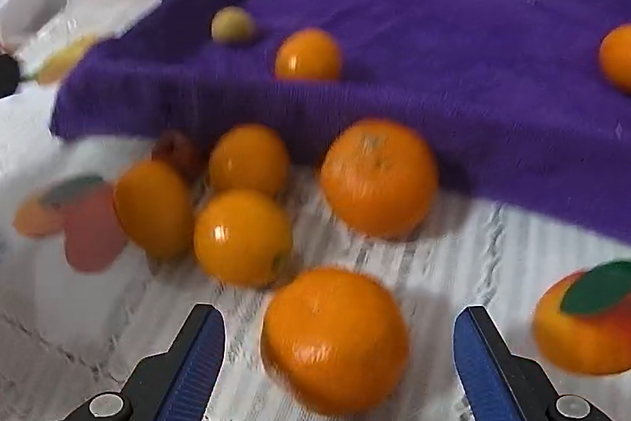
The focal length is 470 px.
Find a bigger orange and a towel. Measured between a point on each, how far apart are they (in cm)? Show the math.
Bigger orange: pixel (377, 173), depth ≈ 15.2 cm
Towel: pixel (470, 40), depth ≈ 24.3 cm
Difference across the image ≈ 10.0 cm
Depth difference = 24.3 - 15.2 = 9.1 cm
Total distance = √(difference across the image² + depth difference²) = √(10.0² + 9.1²) = 13.5 cm
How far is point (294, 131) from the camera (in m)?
0.187
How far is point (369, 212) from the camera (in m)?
0.154
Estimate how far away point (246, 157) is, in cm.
17.3
